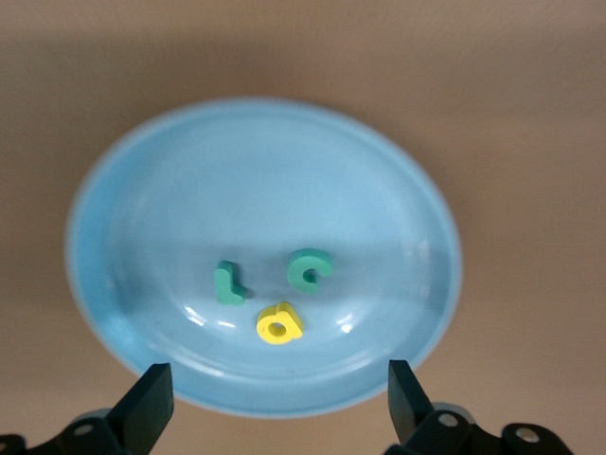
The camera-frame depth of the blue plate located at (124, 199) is 18.2 centimetres.
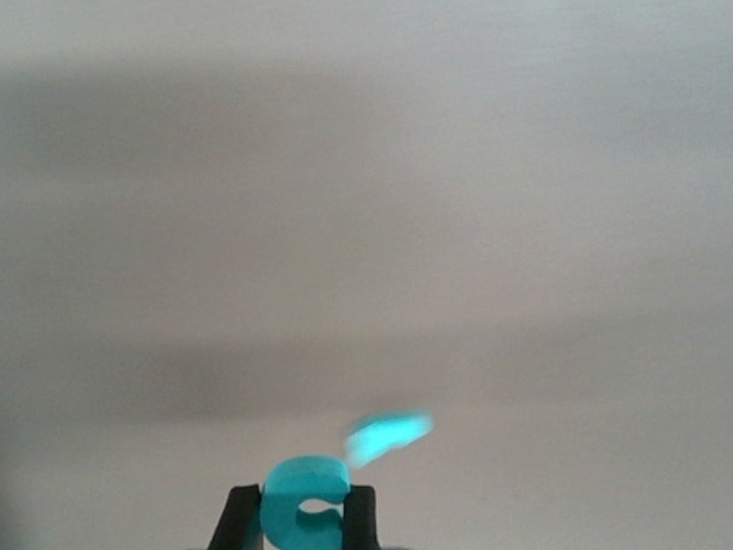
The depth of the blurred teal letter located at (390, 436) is 25.1 centimetres.
